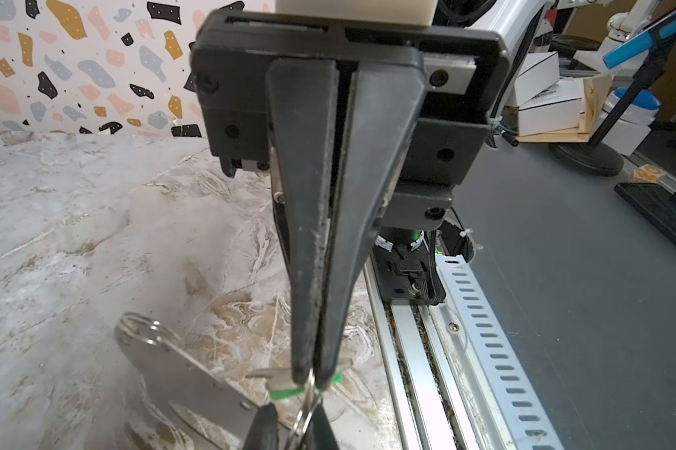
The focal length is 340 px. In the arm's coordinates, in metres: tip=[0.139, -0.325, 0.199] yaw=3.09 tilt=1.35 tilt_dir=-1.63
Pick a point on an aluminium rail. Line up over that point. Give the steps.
Aluminium rail: at (417, 335)
Going straight down, the gripper lands at: (294, 422)
Error right in the image ~ 0.131 m
Error up in the image ~ 0.158 m
Image right, in the arm's axes = (cos(yaw), sin(yaw)) = (cos(3.09), sin(3.09)) = (-0.999, 0.052)
Image up, in the arm's axes = (-sin(yaw), cos(yaw)) = (-0.052, -0.999)
Move = error right * image right + error up * image up = 0.131 * (-0.999, 0.052) + 0.158 * (-0.052, -0.999) = (-0.139, -0.151) m
New position = tip + move = (0.139, -0.325) + (-0.139, -0.151) = (0.000, -0.476) m
Length of the move = sqrt((-0.139)**2 + (-0.151)**2) = 0.205 m
Lined up before the move (within 0.02 m)? 0.205 >= 0.02, so no
